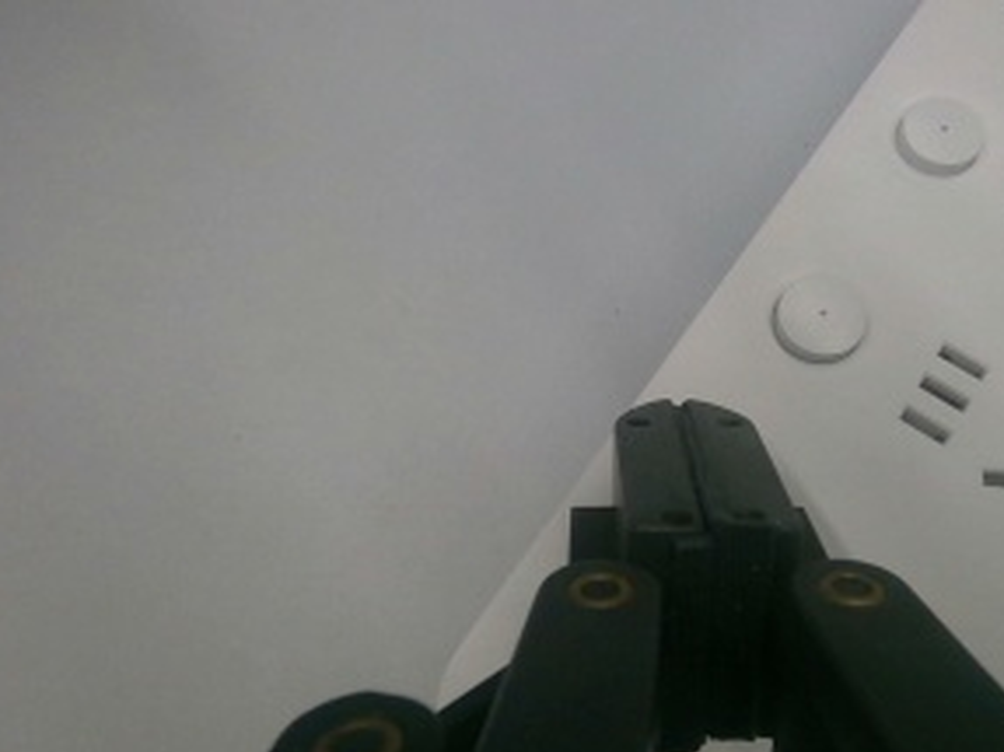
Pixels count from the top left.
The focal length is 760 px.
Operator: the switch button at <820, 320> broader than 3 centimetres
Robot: no
